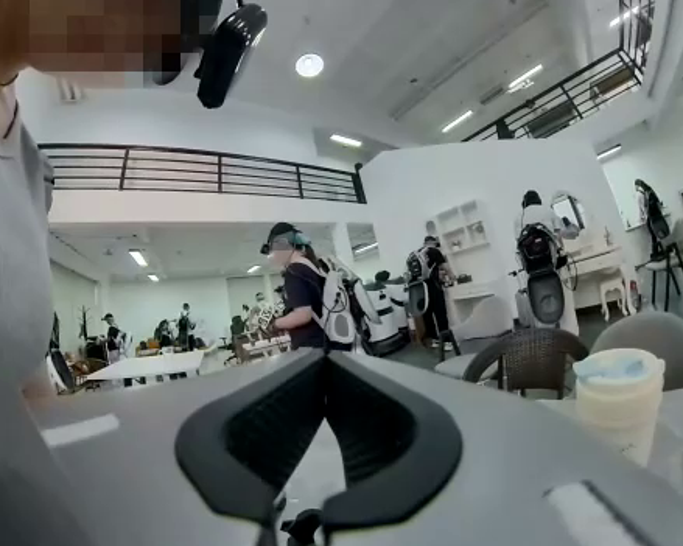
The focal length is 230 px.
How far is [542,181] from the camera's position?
93.31 inches

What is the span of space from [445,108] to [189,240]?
790.0cm

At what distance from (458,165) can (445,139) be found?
5.601m

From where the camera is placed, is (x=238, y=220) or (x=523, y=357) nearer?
(x=523, y=357)

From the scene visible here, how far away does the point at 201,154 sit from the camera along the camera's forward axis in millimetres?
3170

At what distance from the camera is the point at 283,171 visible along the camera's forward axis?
4025mm

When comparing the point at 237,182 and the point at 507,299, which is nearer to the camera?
the point at 507,299

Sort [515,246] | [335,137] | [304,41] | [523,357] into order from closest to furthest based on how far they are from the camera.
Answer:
1. [523,357]
2. [515,246]
3. [304,41]
4. [335,137]

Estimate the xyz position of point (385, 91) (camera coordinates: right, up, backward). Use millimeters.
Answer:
(1234, 4809, -5105)

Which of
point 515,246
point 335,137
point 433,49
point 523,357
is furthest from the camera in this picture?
point 335,137

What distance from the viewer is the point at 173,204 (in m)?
2.778

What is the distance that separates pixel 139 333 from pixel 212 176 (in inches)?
208.15

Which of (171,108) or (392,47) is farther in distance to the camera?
(392,47)

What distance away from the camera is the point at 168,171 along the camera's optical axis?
9.508ft

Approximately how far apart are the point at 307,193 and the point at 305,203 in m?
0.493

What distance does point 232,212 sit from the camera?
3287mm

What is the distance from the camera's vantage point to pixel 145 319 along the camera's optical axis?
5.481m

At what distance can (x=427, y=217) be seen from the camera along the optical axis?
3.714 meters

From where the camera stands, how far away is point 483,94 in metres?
5.262

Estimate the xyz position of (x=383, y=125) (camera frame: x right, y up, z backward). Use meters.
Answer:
(1.284, 4.285, -5.995)

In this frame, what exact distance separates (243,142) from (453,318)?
4578 mm

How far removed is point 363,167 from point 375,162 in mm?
421

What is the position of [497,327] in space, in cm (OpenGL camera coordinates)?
(101.5, -38.1, -140.5)
